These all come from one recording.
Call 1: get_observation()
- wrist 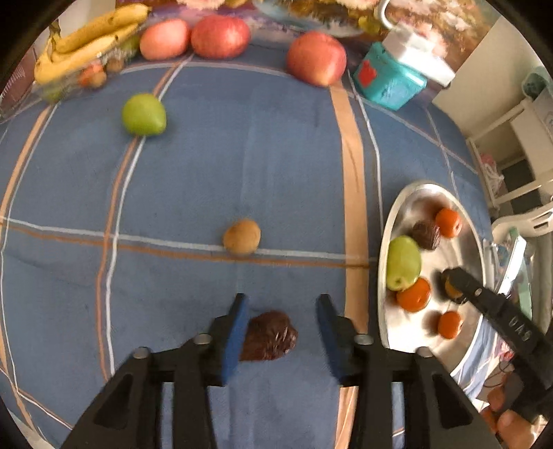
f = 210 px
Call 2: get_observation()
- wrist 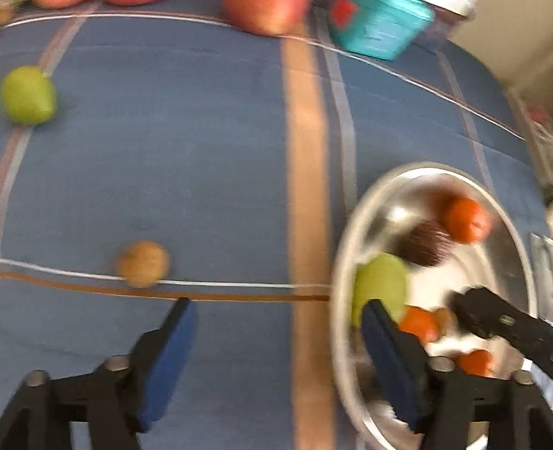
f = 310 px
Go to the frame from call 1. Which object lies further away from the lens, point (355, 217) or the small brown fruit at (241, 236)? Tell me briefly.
Point (355, 217) sits farther back.
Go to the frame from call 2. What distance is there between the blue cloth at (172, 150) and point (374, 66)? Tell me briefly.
Around 23 centimeters, point to point.
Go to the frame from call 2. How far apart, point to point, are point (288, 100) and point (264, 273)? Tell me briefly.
About 13 centimeters.
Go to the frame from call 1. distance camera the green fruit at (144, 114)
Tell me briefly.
It's roughly 13 centimeters from the lens.
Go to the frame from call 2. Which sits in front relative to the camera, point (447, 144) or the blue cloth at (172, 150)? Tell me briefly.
The blue cloth at (172, 150) sits closer.
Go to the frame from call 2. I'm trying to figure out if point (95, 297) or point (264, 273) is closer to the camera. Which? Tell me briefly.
That would be point (95, 297).
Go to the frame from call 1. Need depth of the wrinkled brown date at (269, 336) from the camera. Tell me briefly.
Roughly 11 centimeters.
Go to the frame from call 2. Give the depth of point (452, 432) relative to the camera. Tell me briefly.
Close to 5 centimeters.
